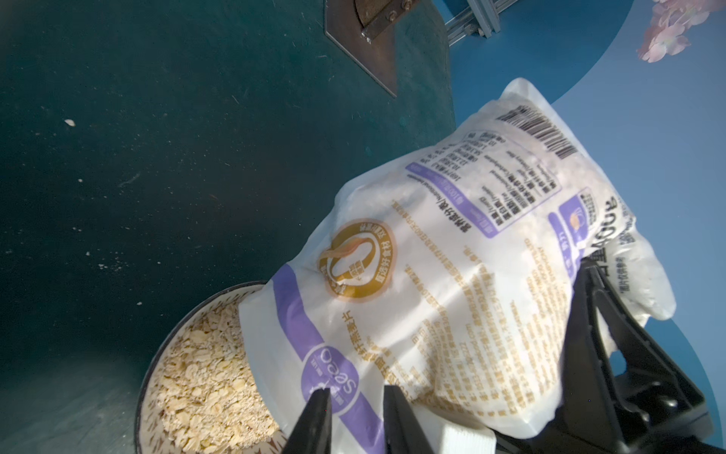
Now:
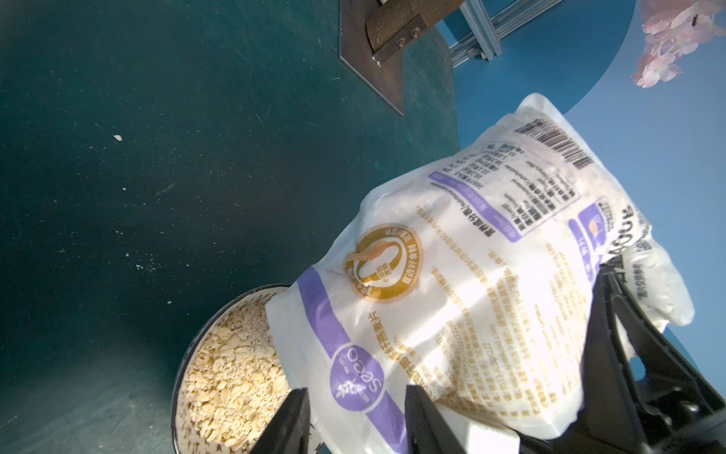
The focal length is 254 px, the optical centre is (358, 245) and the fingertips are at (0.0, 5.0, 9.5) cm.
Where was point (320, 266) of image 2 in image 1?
[295, 264]
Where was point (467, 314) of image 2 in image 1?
[444, 312]
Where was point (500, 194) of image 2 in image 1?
[478, 187]
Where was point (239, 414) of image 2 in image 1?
[218, 420]
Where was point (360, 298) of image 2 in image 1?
[333, 297]
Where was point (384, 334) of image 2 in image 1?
[358, 335]
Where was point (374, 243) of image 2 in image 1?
[348, 240]
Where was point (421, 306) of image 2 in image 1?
[394, 305]
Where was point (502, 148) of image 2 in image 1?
[483, 137]
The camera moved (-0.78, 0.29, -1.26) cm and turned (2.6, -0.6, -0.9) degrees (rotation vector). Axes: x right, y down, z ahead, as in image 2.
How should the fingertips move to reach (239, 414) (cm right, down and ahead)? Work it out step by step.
Match in image 1: (218, 420)
Lens distortion: small
Corrected for the turn = (218, 420) rotated by (-2.6, 0.6, 0.9) degrees = (214, 434)
Disparity in x = 214 − 239 = -25 px
Pixels from centre = 214 − 358 = -144 px
Depth = (focal length × move right − pixels from centre × move ahead) / disparity = (254 × (-0.78) − (-144) × (-1.26)) / (-25) = (-198.12 − 181.44) / (-25) = -379.56 / (-25) = 15.2 cm
Right of the camera ≈ -7.1 cm
Down from the camera ≈ 9.4 cm
From the fingertips = (right, down, depth) − fingertips = (-7.1, 9.4, 15.2) − (0.0, 5.0, 9.5) = (-7.1, 4.4, 5.7) cm
Between the fingers? no
